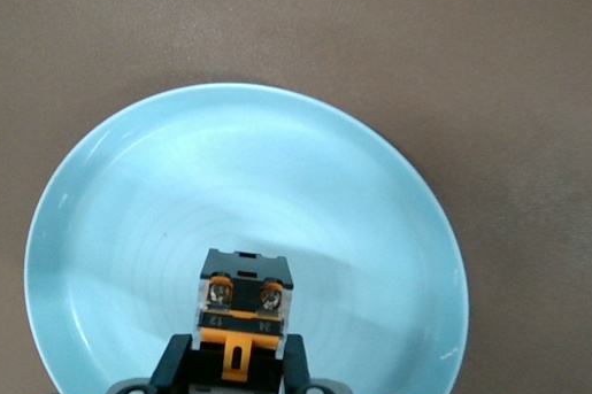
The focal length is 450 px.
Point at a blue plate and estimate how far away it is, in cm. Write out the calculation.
Pixel: (228, 168)
Opposite edges: (28, 244), (458, 249)
Size in the image = sqrt((458 - 28)**2 + (249 - 244)**2) = 430 px
Real size ~ 17.5 cm
Depth = focal length * real size / size in the image = 450 * 17.5 / 430 = 18.3 cm
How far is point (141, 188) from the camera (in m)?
0.189
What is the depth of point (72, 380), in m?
0.208
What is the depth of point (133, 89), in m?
0.190
